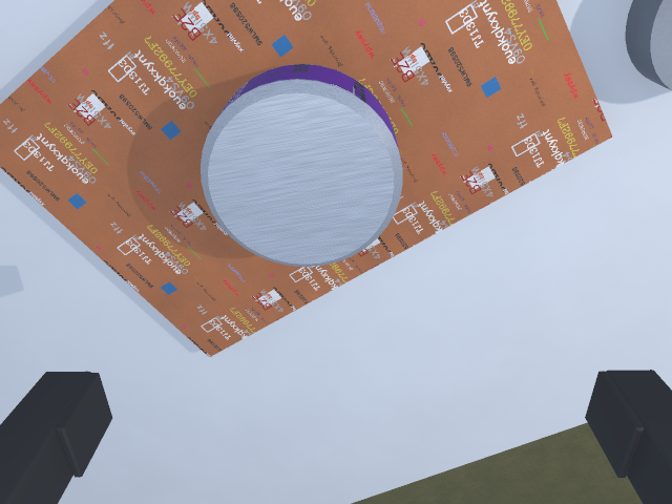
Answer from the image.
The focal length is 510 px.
### Which is closer: the book near (x=182, y=63), the spot at (x=303, y=397)?
The book near (x=182, y=63)

### Quick one: depth of the can near (x=302, y=166)? [cm] Roughly is fine.
21 centimeters

### Next, the distance between the book near (x=182, y=63) and the can near (x=302, y=166). [cm] Roughly is fine.
7 centimeters

### Along the viewing direction, how far away is the spot at (x=391, y=426)? [cm] Roughly is fine.
36 centimeters

### What's nearer the camera in this picture, the spot at (x=28, y=89) or the spot at (x=632, y=319)?
The spot at (x=28, y=89)

### Roughly how far is the spot at (x=28, y=89) from the spot at (x=490, y=484) in the actual scene? [cm] Roughly is fine.
159 centimeters

### Between the spot at (x=113, y=148) and the spot at (x=6, y=33), how far is it? [cm] Roughly is fine.
6 centimeters

